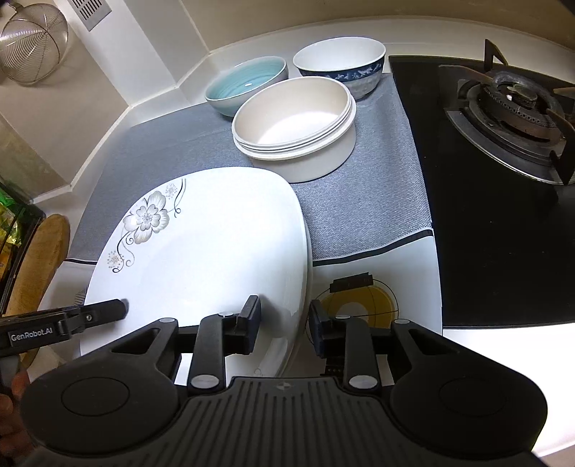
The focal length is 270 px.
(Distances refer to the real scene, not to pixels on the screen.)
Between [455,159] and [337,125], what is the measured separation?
118mm

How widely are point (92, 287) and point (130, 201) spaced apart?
187mm

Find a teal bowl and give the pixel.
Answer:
(246, 86)

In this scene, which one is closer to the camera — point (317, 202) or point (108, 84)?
point (317, 202)

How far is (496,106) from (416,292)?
8.80 inches

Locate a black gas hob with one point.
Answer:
(510,108)

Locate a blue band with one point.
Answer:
[357,73]

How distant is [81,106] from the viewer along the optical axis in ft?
1.147

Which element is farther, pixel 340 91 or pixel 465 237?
pixel 340 91

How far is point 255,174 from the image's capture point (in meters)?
0.189

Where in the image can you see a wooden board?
[36, 259]

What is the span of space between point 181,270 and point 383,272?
5.86 inches

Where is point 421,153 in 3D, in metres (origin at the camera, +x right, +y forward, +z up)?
(0.130, 0.223, 0.086)

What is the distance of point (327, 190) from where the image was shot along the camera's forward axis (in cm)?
23.6

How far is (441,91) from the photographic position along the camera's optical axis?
0.709 feet

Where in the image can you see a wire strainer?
(32,47)

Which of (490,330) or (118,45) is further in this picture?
(118,45)

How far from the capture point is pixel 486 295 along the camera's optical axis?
0.147 m

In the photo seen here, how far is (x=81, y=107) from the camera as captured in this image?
1.147ft

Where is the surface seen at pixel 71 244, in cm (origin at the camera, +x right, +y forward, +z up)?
(-35.7, 34.8, -0.1)

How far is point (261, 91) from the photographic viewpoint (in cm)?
26.4

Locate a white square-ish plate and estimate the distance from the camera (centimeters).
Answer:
[216,244], 19.8 centimeters

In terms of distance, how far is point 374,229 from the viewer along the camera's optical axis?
0.633ft
